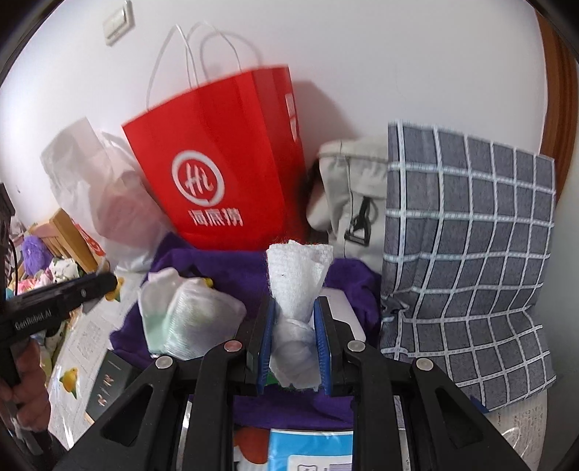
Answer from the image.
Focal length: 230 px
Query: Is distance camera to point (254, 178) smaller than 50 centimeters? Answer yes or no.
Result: yes
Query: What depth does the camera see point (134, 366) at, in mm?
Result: Close to 196 millimeters.
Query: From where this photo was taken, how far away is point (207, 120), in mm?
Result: It's about 220 millimeters away.
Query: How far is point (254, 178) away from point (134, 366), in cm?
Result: Straight line: 28.2 centimeters.
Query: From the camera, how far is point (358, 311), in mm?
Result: Roughly 232 millimeters from the viewpoint.
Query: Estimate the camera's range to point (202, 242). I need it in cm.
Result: Roughly 37.2 centimeters.
